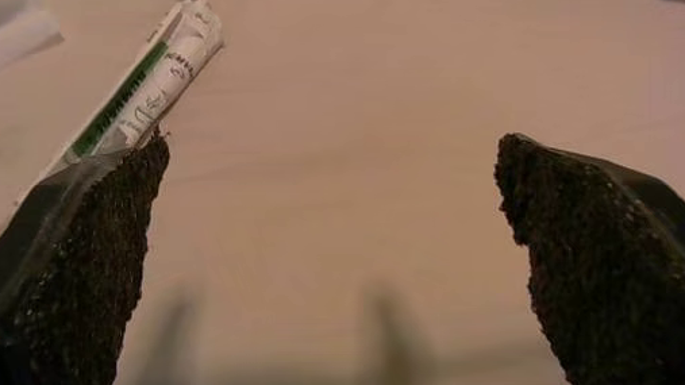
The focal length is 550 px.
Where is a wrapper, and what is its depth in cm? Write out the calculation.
Location: (135, 100)
Edges: (117, 83), (161, 117)
Span in pixels = √((161 - 117)² + (117 - 83)²) = 56 px
Actual span ≈ 2.6 cm
Distance = focal length · actual span / span in pixels = 550 · 2.6 / 56 = 25.5 cm
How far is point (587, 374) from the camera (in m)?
0.077
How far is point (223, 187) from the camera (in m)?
0.237
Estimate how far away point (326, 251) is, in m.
0.219
